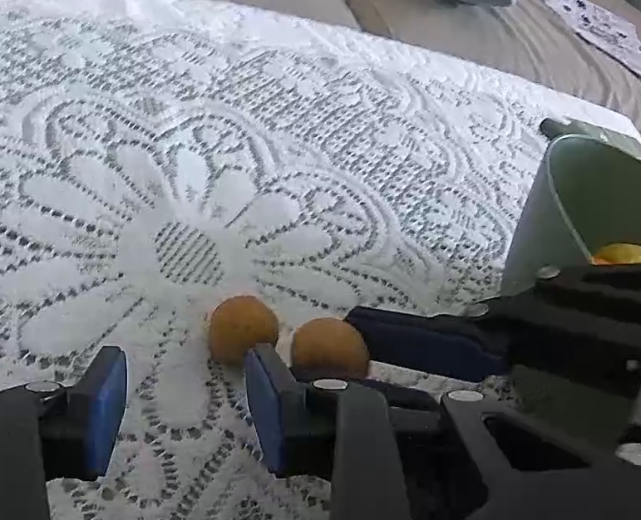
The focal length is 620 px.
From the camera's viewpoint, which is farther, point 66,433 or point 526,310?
point 526,310

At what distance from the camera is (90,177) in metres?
0.254

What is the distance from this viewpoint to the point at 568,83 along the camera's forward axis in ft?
2.529

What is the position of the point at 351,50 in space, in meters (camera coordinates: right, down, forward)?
(0.029, -0.167, 0.482)

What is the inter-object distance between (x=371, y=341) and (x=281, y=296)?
0.063m

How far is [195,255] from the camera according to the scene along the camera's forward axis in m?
0.246

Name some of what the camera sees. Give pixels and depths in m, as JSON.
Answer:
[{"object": "green bowl", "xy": [598, 215], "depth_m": 0.326}]

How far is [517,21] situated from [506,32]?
0.076 m

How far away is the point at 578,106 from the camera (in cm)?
67.3

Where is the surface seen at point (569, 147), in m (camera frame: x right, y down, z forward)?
(0.127, -0.053, 0.291)

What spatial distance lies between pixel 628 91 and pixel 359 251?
0.825 m

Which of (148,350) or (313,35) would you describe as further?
(313,35)

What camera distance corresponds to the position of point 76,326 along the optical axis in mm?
199

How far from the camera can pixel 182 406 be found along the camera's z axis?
196 millimetres

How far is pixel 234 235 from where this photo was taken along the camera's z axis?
0.266m

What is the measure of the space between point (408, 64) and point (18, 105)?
345 mm

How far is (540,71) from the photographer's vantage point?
74.3 cm

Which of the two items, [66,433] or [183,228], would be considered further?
[183,228]
